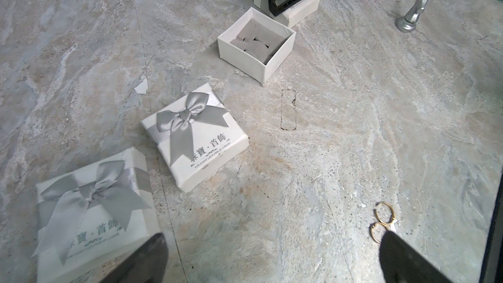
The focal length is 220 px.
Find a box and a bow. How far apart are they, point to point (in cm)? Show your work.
Box: at (210, 140), depth ≈ 20.4 cm
Bow: at (108, 191), depth ≈ 17.2 cm
Offset across the image ≈ 7.9 cm
Depth offset = 20.4 - 17.2 = 3.2 cm
Total distance = √(offset across the image² + depth offset²) = √(7.9² + 3.2²) = 8.5 cm
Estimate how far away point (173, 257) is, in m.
0.193
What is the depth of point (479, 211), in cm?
23.8
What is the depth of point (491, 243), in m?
0.224
